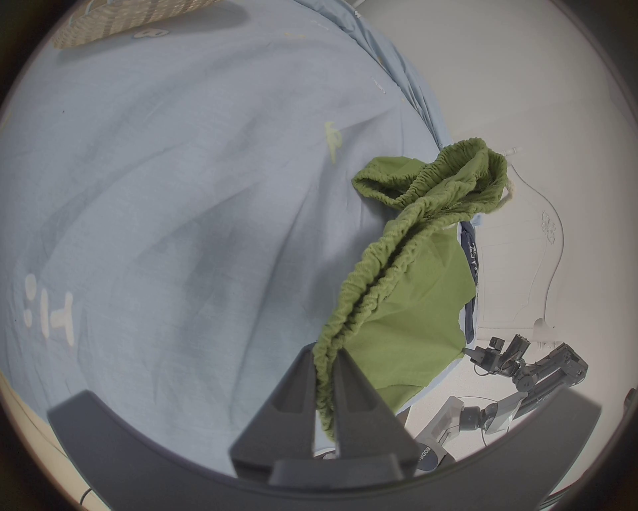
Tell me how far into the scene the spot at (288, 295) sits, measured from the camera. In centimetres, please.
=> Estimated at 10.7 centimetres.
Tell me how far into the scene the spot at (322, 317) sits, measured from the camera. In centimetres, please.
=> Estimated at 12.1 centimetres.
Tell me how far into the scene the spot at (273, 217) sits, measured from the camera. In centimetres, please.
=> Estimated at 10.7 centimetres.
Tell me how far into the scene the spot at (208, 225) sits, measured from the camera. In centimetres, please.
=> Estimated at 8.2 centimetres.
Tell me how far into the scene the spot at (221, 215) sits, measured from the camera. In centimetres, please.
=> Estimated at 8.7 centimetres.
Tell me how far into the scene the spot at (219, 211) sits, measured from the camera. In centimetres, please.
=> Estimated at 8.7 centimetres.
